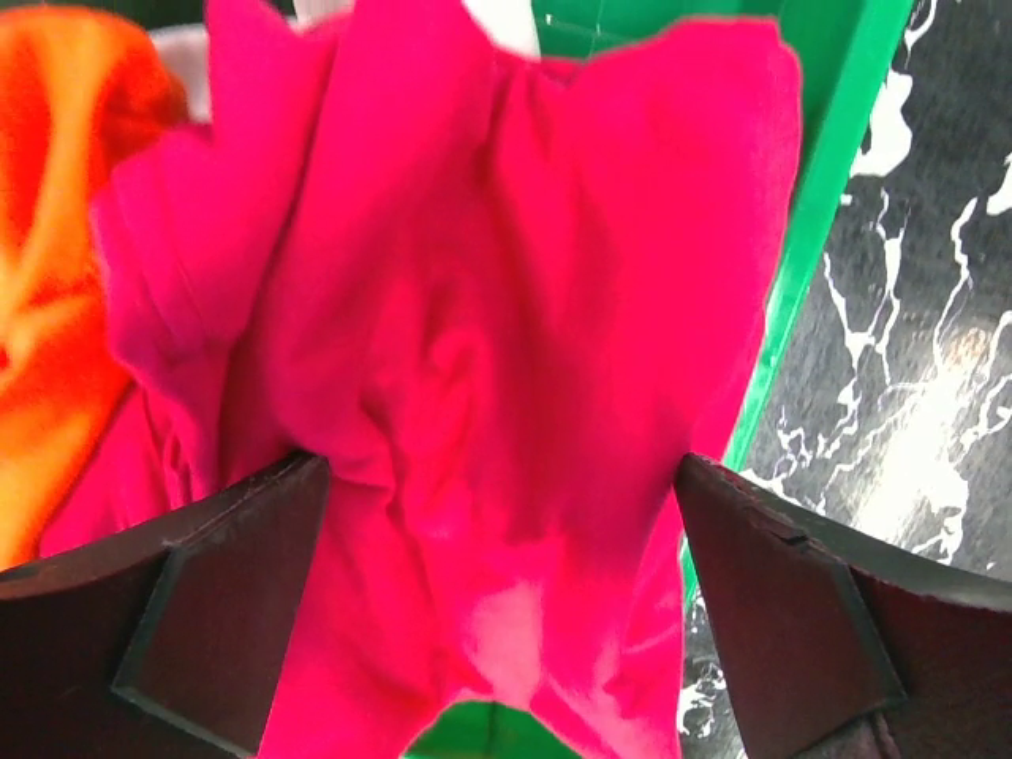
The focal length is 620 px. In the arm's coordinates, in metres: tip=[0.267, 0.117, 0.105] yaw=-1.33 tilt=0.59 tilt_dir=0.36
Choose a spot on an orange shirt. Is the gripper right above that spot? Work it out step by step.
Orange shirt: pixel (64, 236)
Going straight down, the gripper lands at: (500, 464)
Offset right in the image ≈ -0.069 m
Offset up in the image ≈ 0.055 m
Image right, in the arm's axes = (cos(yaw), sin(yaw)) = (cos(-1.33), sin(-1.33)) = (0.238, -0.971)
Image up, in the arm's axes = (-sin(yaw), cos(yaw)) = (0.971, 0.238)
Move = offset right · image right + offset up · image up = -0.069 · (0.238, -0.971) + 0.055 · (0.971, 0.238) = (0.037, 0.080) m
New position = tip + move = (0.267, 0.117) + (0.037, 0.080) = (0.304, 0.197) m
Length of the move = √(0.037² + 0.080²) = 0.088 m
Lined up (within 0.02 m)? 0.088 ≥ 0.02, so no
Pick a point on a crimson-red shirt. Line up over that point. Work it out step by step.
Crimson-red shirt: pixel (475, 315)
Going straight down, the gripper lands at: (500, 464)
Offset right in the image ≈ -0.007 m
Offset up in the image ≈ 0.036 m
Image right, in the arm's axes = (cos(yaw), sin(yaw)) = (cos(-1.33), sin(-1.33)) = (0.238, -0.971)
Image up, in the arm's axes = (-sin(yaw), cos(yaw)) = (0.971, 0.238)
Move = offset right · image right + offset up · image up = -0.007 · (0.238, -0.971) + 0.036 · (0.971, 0.238) = (0.033, 0.015) m
New position = tip + move = (0.267, 0.117) + (0.033, 0.015) = (0.300, 0.132) m
Length of the move = √(0.033² + 0.015²) = 0.036 m
Already lined up (within 0.02 m)? 0.036 ≥ 0.02, so no
